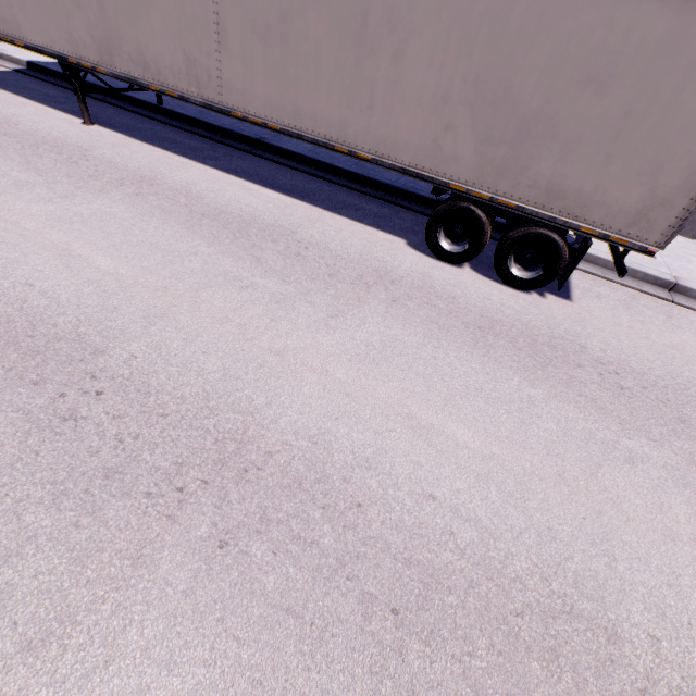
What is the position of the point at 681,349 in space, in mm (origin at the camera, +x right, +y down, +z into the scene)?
(5391, 26, 5629)

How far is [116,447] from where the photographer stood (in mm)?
2871

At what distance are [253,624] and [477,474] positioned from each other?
2192 mm

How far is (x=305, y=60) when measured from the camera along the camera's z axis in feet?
17.9

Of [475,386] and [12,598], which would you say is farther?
[475,386]

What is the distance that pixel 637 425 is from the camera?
164 inches

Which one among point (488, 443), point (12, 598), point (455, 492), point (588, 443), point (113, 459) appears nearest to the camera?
point (12, 598)

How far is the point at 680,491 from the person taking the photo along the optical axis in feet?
11.7

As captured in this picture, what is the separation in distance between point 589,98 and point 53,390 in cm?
679

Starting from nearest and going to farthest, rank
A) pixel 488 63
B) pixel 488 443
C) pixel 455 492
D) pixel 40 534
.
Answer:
pixel 40 534 < pixel 455 492 < pixel 488 443 < pixel 488 63

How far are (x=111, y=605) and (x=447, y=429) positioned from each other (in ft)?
9.81

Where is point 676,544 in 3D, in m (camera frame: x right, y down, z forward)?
(2.96, 1.76, 3.13)

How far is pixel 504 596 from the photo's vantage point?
2.58m

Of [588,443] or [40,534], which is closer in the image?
[40,534]

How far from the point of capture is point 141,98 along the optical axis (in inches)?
390

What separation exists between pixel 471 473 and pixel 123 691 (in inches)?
112

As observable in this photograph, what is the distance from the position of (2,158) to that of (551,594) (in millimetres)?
10126

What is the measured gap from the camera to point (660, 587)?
2.82 m

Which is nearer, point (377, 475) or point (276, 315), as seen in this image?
point (377, 475)

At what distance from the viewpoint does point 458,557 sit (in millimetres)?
2721

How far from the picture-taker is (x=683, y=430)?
4.24 m

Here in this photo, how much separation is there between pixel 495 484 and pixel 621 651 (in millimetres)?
1301

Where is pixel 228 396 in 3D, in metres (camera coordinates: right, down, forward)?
(-1.17, 0.48, 3.43)
